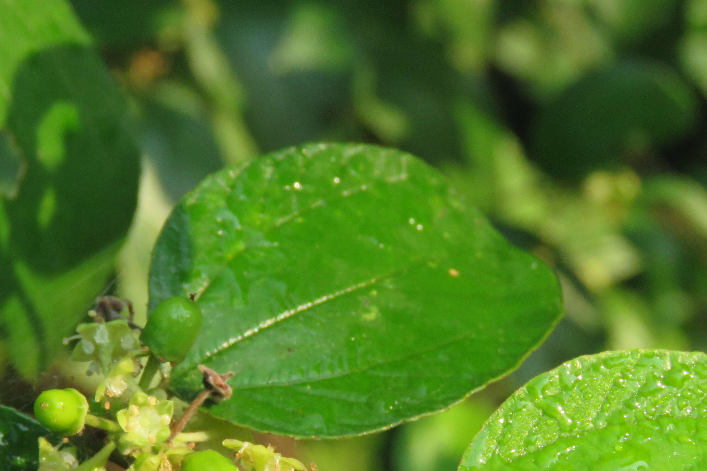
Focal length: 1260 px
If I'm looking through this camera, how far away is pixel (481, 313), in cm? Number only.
10.9

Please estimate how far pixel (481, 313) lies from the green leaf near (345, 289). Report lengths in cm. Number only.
1.2

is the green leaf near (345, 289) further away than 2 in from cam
yes

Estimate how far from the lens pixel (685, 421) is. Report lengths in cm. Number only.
9.6

